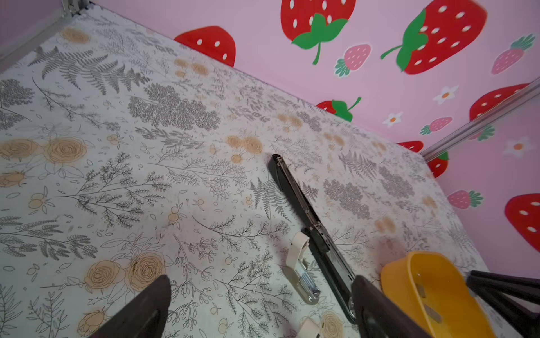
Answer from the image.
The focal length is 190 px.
depth of the spot at (271, 144) = 41.8 centimetres
real distance the spot at (399, 89) to the spot at (476, 119) = 34.6 centimetres
depth reading for the spot at (476, 71) = 54.9 centimetres
viewer distance to the spot at (459, 205) = 67.7 centimetres
3D dist the spot at (459, 205) to the spot at (476, 71) = 41.2 centimetres
